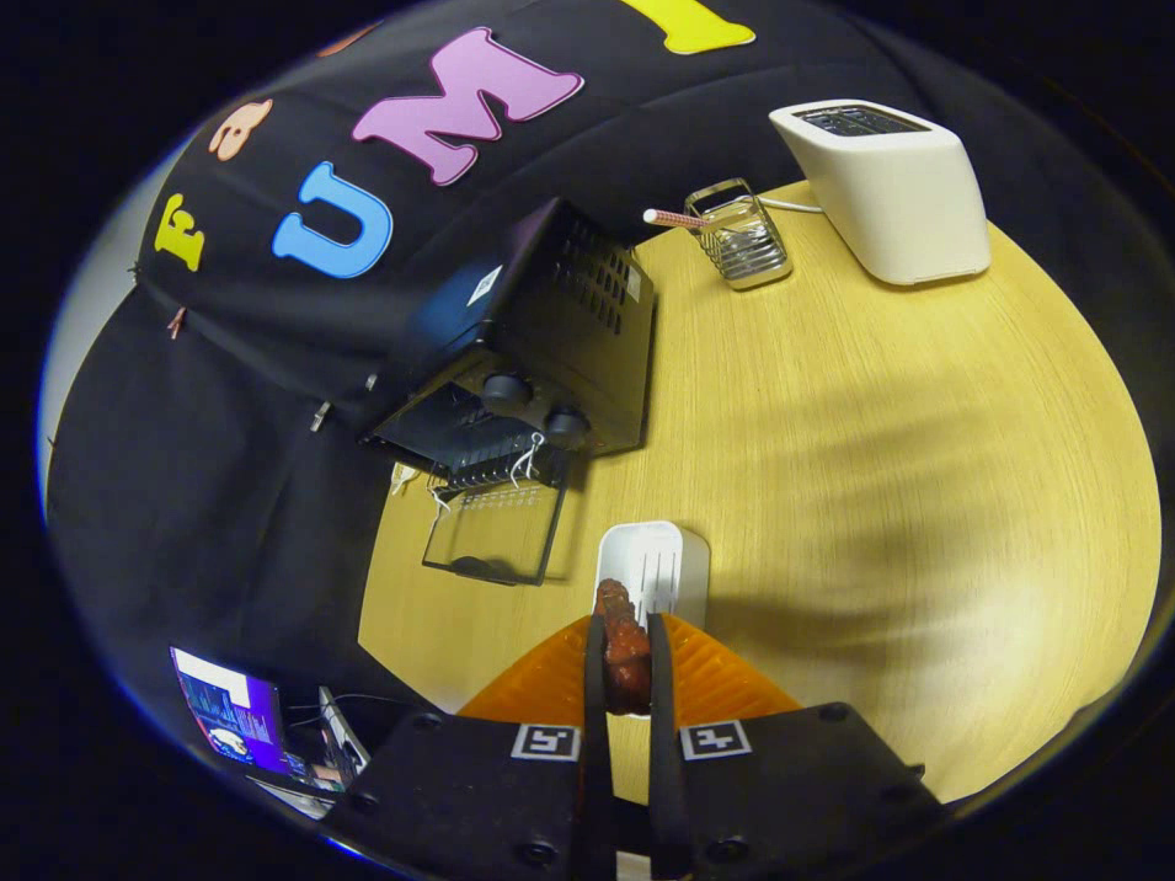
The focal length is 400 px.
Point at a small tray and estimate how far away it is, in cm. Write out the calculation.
Pixel: (651, 553)
Endpoints: (597, 570), (708, 577)
Apparent size = √((708 - 597)² + (577 - 570)²) = 111 px
Actual size ≈ 8.1 cm
Distance = focal length · actual size / apparent size = 400 · 8.1 / 111 = 29.2 cm
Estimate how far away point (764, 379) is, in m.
0.327
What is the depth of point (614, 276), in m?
0.387
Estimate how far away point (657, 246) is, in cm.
51.8
